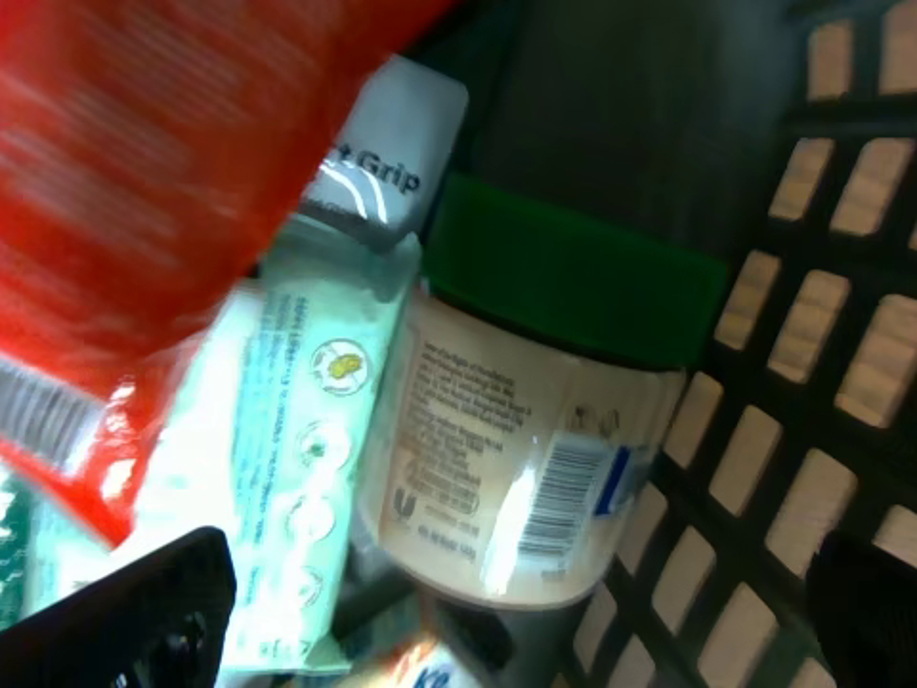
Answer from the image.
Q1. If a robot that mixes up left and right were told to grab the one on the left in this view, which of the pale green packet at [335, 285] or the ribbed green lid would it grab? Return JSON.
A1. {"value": "the ribbed green lid"}

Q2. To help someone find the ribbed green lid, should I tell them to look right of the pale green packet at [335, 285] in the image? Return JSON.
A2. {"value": "yes"}

